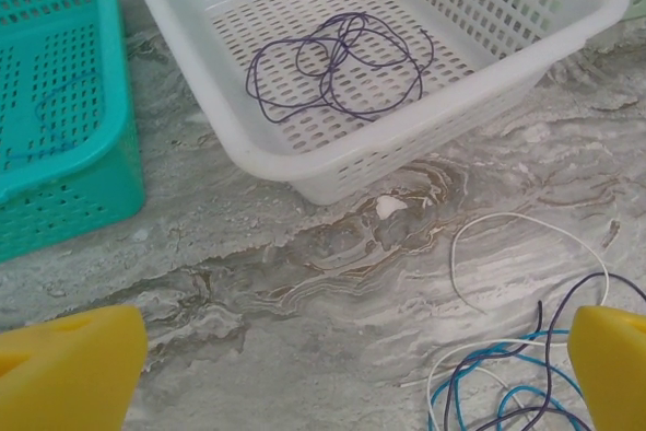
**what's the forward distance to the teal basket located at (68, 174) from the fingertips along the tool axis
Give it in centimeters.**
13.8

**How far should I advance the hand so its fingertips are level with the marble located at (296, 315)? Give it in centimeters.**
13.2

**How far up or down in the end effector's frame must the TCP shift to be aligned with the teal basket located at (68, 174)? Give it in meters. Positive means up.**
-0.031

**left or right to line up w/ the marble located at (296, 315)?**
left

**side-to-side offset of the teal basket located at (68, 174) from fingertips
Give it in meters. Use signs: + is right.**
-0.157

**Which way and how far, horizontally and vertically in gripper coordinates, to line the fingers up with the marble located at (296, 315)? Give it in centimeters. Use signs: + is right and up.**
-3.6, -12.5

